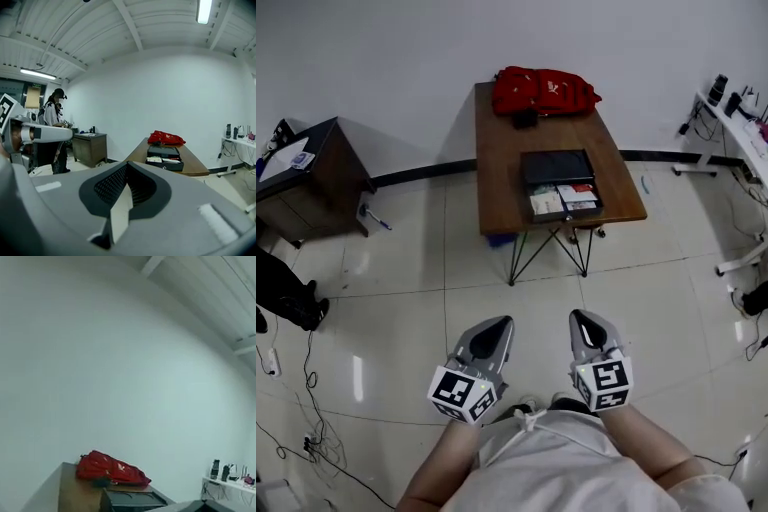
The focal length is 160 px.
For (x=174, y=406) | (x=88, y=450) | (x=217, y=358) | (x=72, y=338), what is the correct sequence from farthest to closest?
(x=217, y=358) > (x=174, y=406) > (x=72, y=338) > (x=88, y=450)

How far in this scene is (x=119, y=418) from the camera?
141.6 centimetres

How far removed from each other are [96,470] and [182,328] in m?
1.714

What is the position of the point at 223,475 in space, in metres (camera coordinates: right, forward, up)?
(1.048, 1.402, -1.053)

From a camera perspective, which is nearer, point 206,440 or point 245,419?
point 206,440

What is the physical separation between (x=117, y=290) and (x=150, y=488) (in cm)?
179.3

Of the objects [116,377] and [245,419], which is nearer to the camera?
[116,377]

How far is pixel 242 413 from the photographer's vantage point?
6.733 feet

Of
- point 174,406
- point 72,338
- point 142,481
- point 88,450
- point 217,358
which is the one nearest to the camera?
point 142,481

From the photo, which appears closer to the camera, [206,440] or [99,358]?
[99,358]

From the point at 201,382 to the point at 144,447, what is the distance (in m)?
1.042

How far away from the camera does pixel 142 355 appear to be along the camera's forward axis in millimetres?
1607

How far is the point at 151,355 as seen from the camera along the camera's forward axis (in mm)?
1639

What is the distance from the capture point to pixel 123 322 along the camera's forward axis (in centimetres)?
159.9

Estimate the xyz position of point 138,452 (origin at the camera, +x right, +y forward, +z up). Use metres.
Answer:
(0.063, 1.399, -0.611)

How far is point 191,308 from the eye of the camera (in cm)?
198.6

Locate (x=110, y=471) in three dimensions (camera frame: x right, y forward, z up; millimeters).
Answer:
(-148, 998, -556)

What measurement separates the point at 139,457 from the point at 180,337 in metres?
1.393

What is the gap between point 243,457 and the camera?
189.6cm

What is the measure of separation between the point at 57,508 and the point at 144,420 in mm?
1081

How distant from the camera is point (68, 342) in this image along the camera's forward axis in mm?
1404

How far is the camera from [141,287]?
5.744 ft

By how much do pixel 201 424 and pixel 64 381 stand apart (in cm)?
146.7
